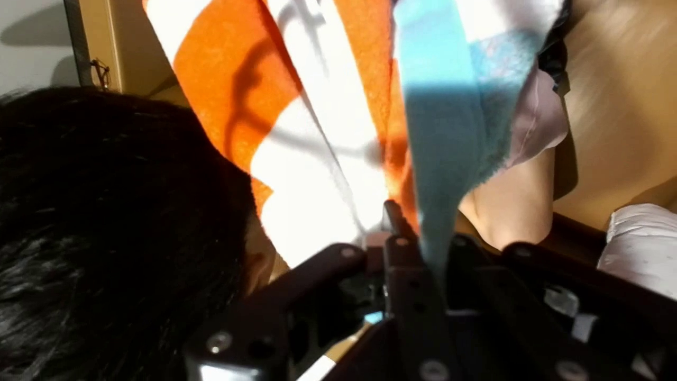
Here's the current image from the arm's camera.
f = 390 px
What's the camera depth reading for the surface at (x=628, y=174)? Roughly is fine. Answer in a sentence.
In camera coordinates, the surface at (x=628, y=174) has a depth of 0.73 m.

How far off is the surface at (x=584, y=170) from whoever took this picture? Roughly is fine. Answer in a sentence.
Looking through the camera, the surface at (x=584, y=170) is about 0.76 m away.

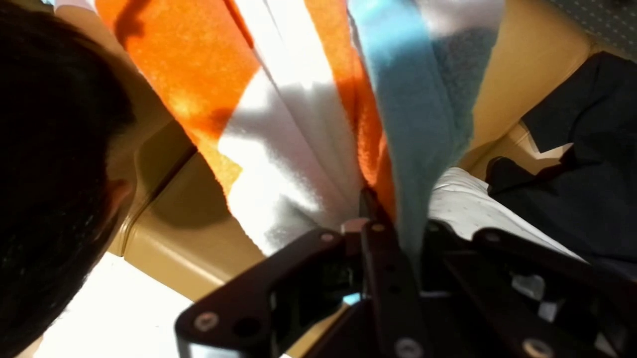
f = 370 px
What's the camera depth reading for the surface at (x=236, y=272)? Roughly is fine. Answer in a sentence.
In camera coordinates, the surface at (x=236, y=272) has a depth of 0.73 m.

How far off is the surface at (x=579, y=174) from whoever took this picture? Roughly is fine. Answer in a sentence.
Looking through the camera, the surface at (x=579, y=174) is about 0.69 m away.

